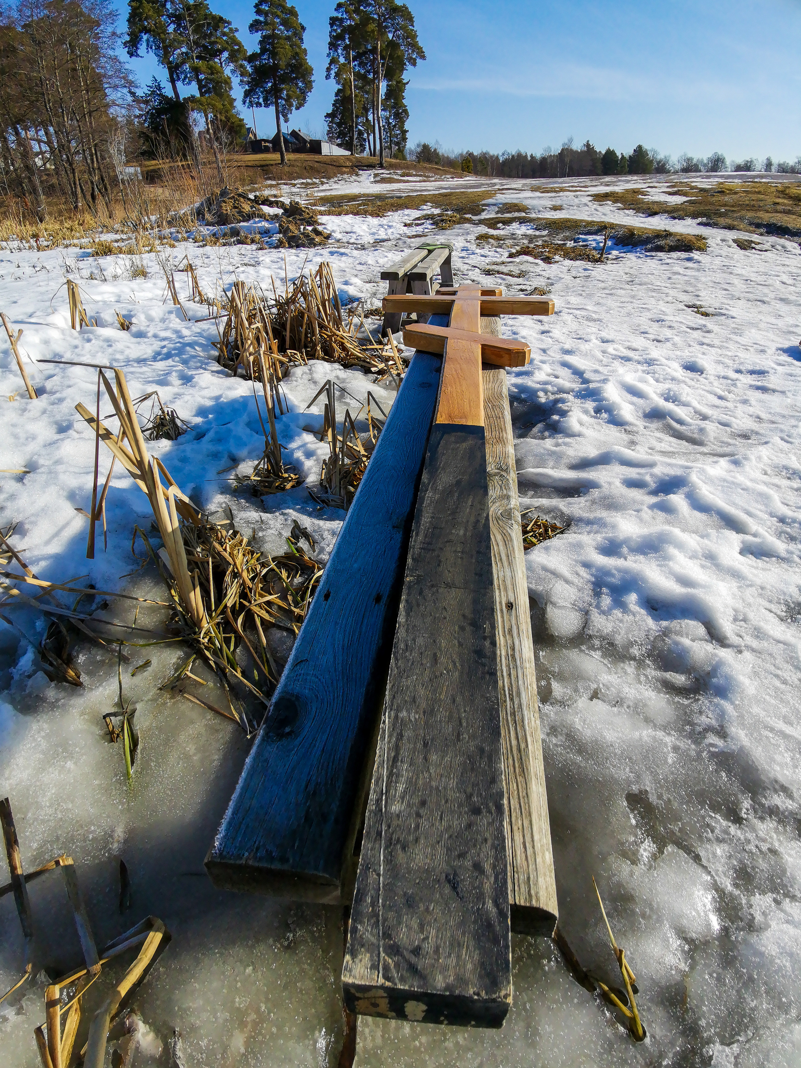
What's the camera's distance to the weathered wooden plank seen at (439, 768) (centimeters)?

93 centimetres.

Give me the range from the camera to the blue painted wooden beam seen at (334, 684). (in centimeters)

112 centimetres.

what is distance of the cross crossbeam seen at (483, 296) to the camera
(in centimeters)

332 centimetres.

Judge whether the spot at (797, 873) lies more than 80 centimetres away from the camera. Write 1 for yes and 0 for no.

1

Can you tell how far the spot at (735, 698) is from the camera (centimeters)?

161 centimetres.

Depth of the spot at (140, 691) from the viewer (centimeters)?

167 centimetres.

What is the direct line distance between the blue painted wooden beam seen at (334, 684) and the weathered wooden plank seen at (439, 768) (centimeters)?

27 centimetres.

If you measured straight from the spot at (797, 873) to the cross crossbeam seen at (483, 296) with a ruler, what would you get (centimeters)?

285 centimetres.

